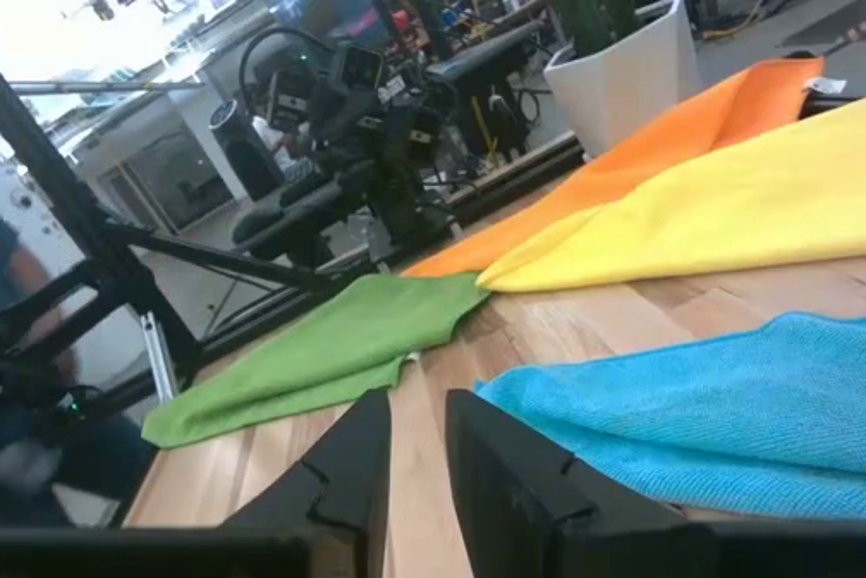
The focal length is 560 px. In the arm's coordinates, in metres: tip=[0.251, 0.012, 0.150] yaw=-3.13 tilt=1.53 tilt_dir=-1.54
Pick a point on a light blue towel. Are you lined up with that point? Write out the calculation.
Light blue towel: at (748, 422)
Spot straight below the gripper: below the image
Gap right in the image ≈ 0.116 m
Gap up in the image ≈ 0.132 m
Image right, in the arm's axes = (cos(yaw), sin(yaw)) = (cos(-3.13), sin(-3.13)) = (-1.000, -0.012)
Image up, in the arm's axes = (-sin(yaw), cos(yaw)) = (0.012, -1.000)
Move = gap right × image right + gap up × image up = 0.116 × (-1.000, -0.012) + 0.132 × (0.012, -1.000) = (-0.114, -0.133) m
Goal = tip + move = (0.251, 0.012) + (-0.114, -0.133) = (0.137, -0.121) m
Distance to move = √((-0.114)² + (-0.133)²) = 0.175 m
Lined up (within 0.02 m)? 0.175 ≥ 0.02, so no
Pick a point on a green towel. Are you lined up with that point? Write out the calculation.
Green towel: at (335, 358)
Spot straight below the gripper: below the image
Gap right in the image ≈ -0.119 m
Gap up in the image ≈ 0.382 m
Image right, in the arm's axes = (cos(yaw), sin(yaw)) = (cos(-3.13), sin(-3.13)) = (-1.000, -0.012)
Image up, in the arm's axes = (-sin(yaw), cos(yaw)) = (0.012, -1.000)
Move = gap right × image right + gap up × image up = -0.119 × (-1.000, -0.012) + 0.382 × (0.012, -1.000) = (0.124, -0.381) m
Goal = tip + move = (0.251, 0.012) + (0.124, -0.381) = (0.375, -0.369) m
Distance to move = √(0.124² + (-0.381)²) = 0.401 m
Lined up (within 0.02 m)? 0.401 ≥ 0.02, so no
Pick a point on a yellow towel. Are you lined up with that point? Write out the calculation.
Yellow towel: at (794, 196)
Spot straight below the gripper: below the image
Gap right in the image ≈ 0.258 m
Gap up in the image ≈ 0.303 m
Image right, in the arm's axes = (cos(yaw), sin(yaw)) = (cos(-3.13), sin(-3.13)) = (-1.000, -0.012)
Image up, in the arm's axes = (-sin(yaw), cos(yaw)) = (0.012, -1.000)
Move = gap right × image right + gap up × image up = 0.258 × (-1.000, -0.012) + 0.303 × (0.012, -1.000) = (-0.254, -0.306) m
Goal = tip + move = (0.251, 0.012) + (-0.254, -0.306) = (-0.003, -0.294) m
Distance to move = √((-0.254)² + (-0.306)²) = 0.398 m
Lined up (within 0.02 m)? 0.398 ≥ 0.02, so no
